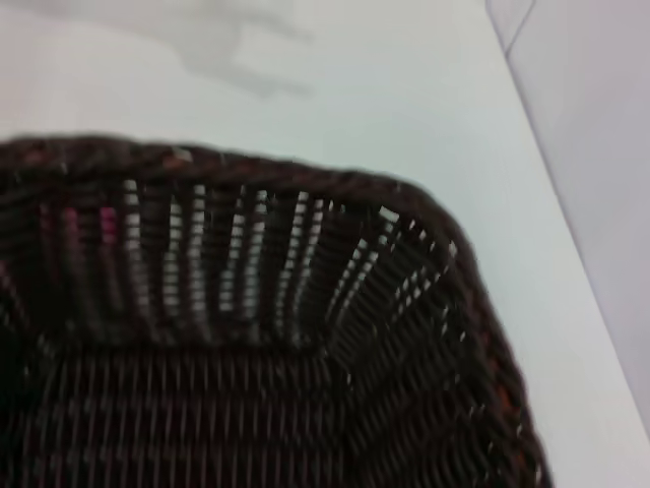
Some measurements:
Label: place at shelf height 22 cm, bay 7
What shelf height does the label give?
The label gives a shelf height of 22 cm.
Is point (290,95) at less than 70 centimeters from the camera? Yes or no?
Yes.
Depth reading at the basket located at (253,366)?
About 34.0 centimeters.
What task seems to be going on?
Unclear, perhaps reaching into a container
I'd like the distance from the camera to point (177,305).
About 32.4 centimeters.
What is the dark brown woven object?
It is a wicker basket.
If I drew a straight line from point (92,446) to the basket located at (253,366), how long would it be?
About 8.8 centimeters.
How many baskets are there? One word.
One
